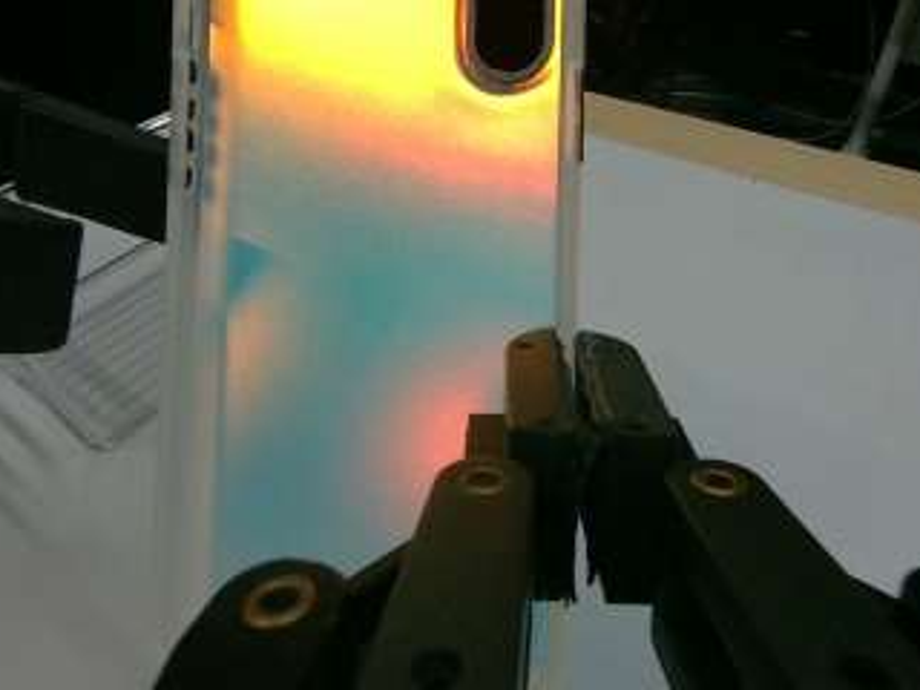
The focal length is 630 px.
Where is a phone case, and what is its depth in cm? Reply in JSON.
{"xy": [378, 122], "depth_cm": 9.3}
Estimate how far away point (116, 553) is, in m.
0.228
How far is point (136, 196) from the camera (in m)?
0.158
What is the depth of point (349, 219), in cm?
9.4
